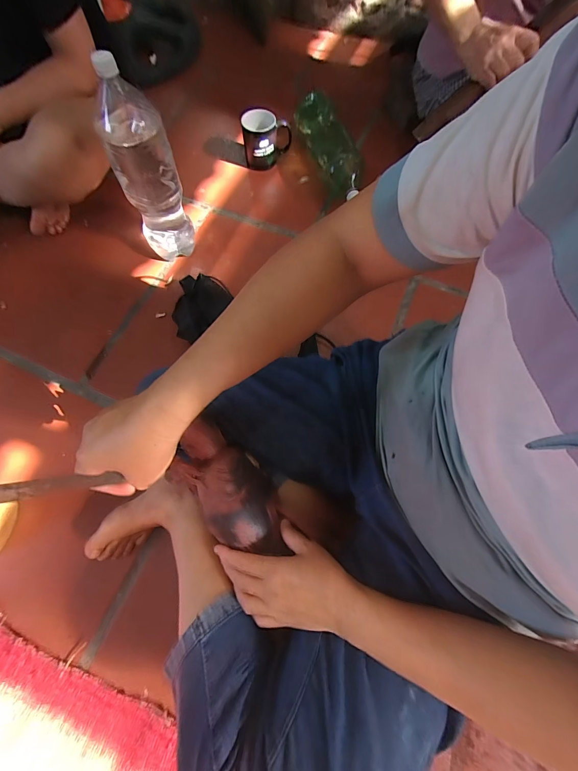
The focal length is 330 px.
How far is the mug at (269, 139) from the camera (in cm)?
79.0
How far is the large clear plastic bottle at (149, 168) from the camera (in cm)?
59.3
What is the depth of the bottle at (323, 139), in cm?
78.6
